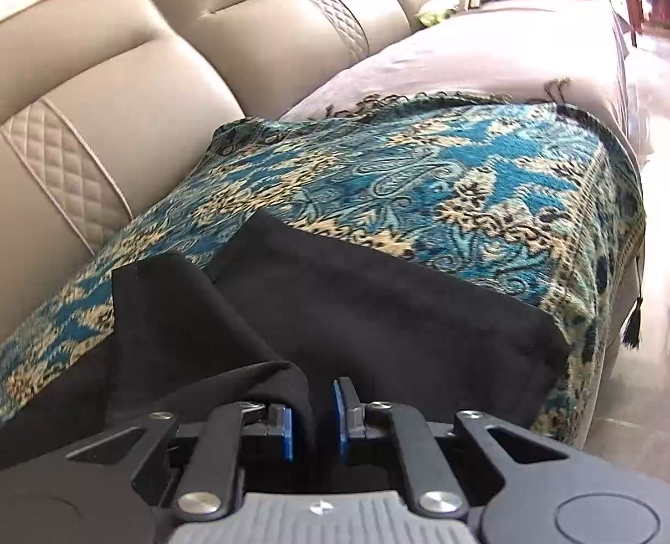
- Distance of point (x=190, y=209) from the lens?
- Close to 37.6 cm.
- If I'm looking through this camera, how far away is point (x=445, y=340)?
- About 16.0 cm from the camera.
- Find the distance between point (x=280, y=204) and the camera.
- Roughly 31.0 cm.
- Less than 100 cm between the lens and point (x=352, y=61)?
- Yes
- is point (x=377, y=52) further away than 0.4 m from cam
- Yes
